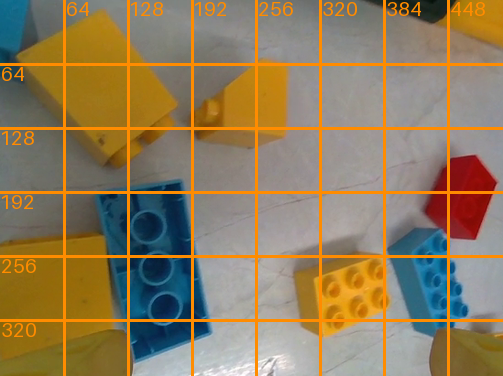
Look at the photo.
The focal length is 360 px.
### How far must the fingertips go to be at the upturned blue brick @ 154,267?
7.0 cm

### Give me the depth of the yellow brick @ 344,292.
18.5 cm

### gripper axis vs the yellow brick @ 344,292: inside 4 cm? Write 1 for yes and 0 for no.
0

